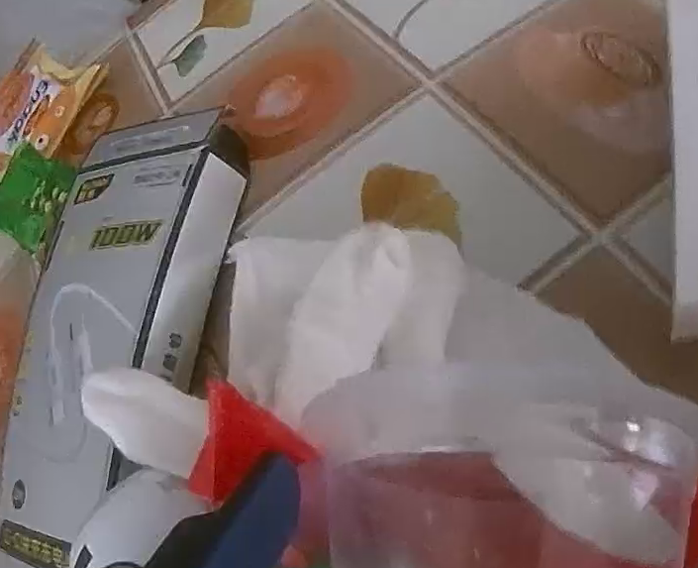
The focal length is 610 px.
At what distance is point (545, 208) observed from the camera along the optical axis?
192mm

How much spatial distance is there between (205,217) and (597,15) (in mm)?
177

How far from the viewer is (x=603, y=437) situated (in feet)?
0.319

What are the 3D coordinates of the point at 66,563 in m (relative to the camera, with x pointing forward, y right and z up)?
(0.168, -0.097, -0.086)

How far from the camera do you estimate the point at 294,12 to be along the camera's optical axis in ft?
0.955

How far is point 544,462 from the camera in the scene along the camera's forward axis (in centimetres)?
9.7

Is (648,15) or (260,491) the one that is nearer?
(260,491)

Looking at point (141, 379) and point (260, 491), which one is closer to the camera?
point (260, 491)

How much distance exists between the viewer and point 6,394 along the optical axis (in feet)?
0.847

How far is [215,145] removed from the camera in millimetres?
236

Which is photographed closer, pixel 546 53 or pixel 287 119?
pixel 546 53

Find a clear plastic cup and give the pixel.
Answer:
(512,556)

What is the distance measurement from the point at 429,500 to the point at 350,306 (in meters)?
0.056

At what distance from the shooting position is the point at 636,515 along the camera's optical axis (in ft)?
0.314

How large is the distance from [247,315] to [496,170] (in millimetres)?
103

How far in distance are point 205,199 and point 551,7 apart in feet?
0.535

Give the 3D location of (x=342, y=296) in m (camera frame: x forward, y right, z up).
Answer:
(0.146, -0.002, -0.003)

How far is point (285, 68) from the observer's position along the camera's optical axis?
27.2 cm
